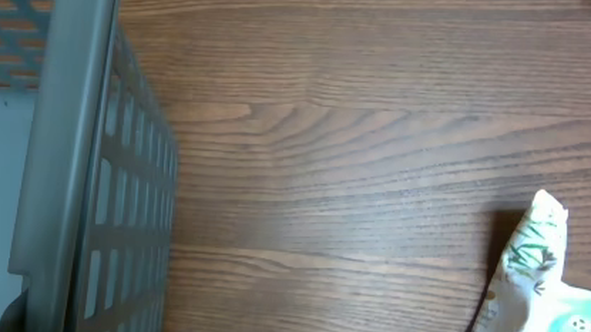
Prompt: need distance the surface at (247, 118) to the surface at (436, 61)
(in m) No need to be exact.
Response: 0.16 metres

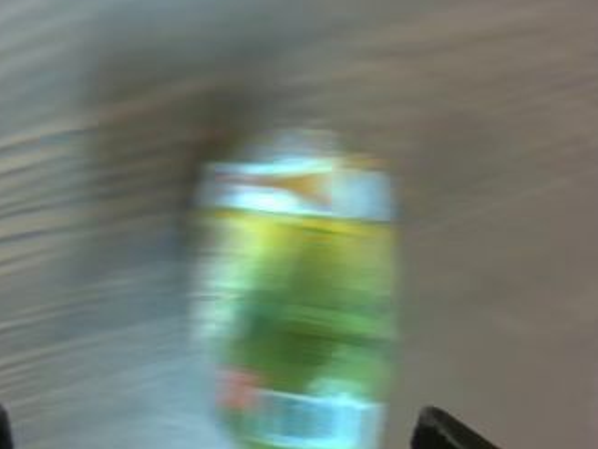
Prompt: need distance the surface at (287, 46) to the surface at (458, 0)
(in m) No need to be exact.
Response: 0.07 metres

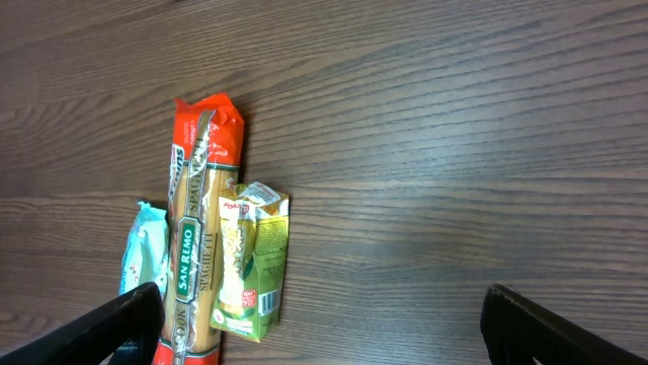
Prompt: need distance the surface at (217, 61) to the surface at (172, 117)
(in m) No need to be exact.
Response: 0.08 metres

